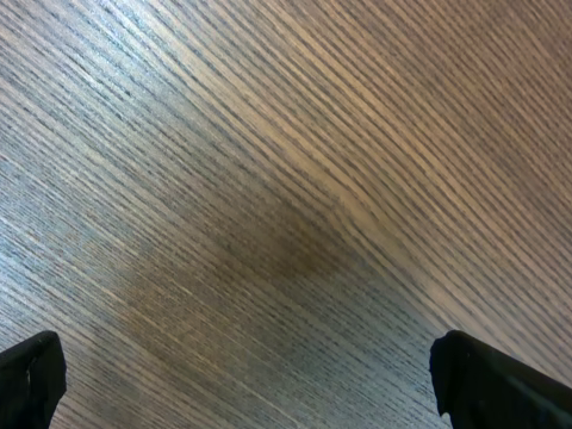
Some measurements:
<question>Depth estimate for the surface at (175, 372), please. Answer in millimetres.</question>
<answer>Roughly 120 millimetres.</answer>
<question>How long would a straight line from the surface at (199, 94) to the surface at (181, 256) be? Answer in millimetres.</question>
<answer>~49 millimetres</answer>
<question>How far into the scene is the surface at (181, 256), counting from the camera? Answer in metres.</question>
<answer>0.117 metres from the camera.</answer>
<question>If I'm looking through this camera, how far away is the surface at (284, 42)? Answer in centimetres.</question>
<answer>Somewhere near 11.7 centimetres.</answer>
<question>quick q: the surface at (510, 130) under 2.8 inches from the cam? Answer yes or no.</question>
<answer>no</answer>
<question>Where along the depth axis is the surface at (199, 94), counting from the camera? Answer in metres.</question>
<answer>0.113 metres.</answer>
